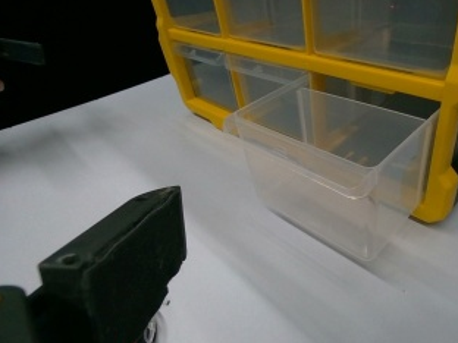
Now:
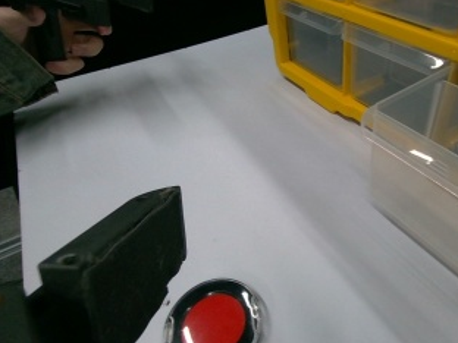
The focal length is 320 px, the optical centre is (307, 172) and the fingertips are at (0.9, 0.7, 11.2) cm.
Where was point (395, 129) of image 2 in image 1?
[258, 132]
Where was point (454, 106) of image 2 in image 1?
[326, 111]
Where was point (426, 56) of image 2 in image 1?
[291, 71]
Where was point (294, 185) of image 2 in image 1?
[197, 204]
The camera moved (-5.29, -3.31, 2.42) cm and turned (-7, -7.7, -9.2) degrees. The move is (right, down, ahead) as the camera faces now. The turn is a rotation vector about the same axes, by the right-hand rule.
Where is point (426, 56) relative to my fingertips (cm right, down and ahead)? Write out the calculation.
In image 1: (291, 71)
Lens distortion: small
Without the rotation = (291, 71) rotated by (7, 7.7, 9.2) degrees = (355, 28)
Disparity in x = 355 - 426 = -71 px
Pixels from centre = 355 - 307 = 48 px
Depth = (focal length * move right - pixels from centre * move ahead) / disparity = (320 * (-5.29) - 48 * 2.42) / (-71) = (-1692.8 - 116.16) / (-71) = -1808.96 / (-71) = 25.5 cm
Right of the camera = (x - centre x) * depth / focal length = (426 - 307) * 25.5 / 320 = 9.5 cm
Down from the camera = (y - centre y) * depth / focal length = (56 - 172) * 25.5 / 320 = -9.2 cm
From the fingertips = (right, down, depth) - fingertips = (9.5, -9.2, 25.5) - (0.9, 0.7, 11.2) = (8.6, -9.9, 14.3) cm
Between the fingers? no
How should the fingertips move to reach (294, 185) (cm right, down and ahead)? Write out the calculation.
In image 1: (197, 204)
Lens distortion: small
Without the rotation = (197, 204) rotated by (7, 7.7, 9.2) degrees = (243, 151)
Disparity in x = 243 - 294 = -51 px
Pixels from centre = 243 - 307 = -64 px
Depth = (focal length * move right - pixels from centre * move ahead) / disparity = (320 * (-5.29) - (-64) * 2.42) / (-51) = (-1692.8 - (-154.88)) / (-51) = -1537.92 / (-51) = 30.2 cm
Right of the camera = (x - centre x) * depth / focal length = (294 - 307) * 30.2 / 320 = -1.2 cm
Down from the camera = (y - centre y) * depth / focal length = (185 - 172) * 30.2 / 320 = 1.2 cm
From the fingertips = (right, down, depth) - fingertips = (-1.2, 1.2, 30.2) - (0.9, 0.7, 11.2) = (-2.1, 0.5, 19.0) cm
Between the fingers? no
